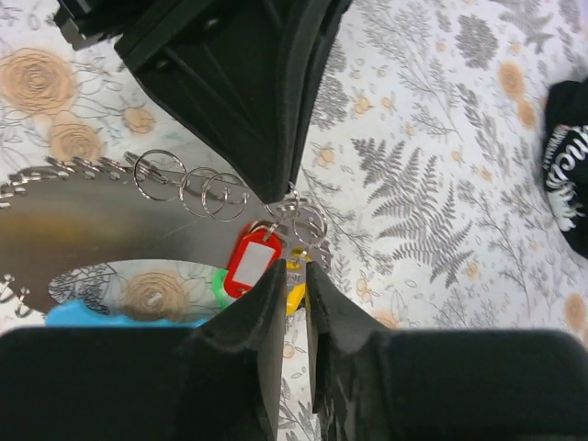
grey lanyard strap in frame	Yes.
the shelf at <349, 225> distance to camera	Not found.
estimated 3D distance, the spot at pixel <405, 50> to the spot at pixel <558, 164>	19.4 cm.
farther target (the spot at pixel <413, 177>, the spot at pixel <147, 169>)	The spot at pixel <413, 177>.
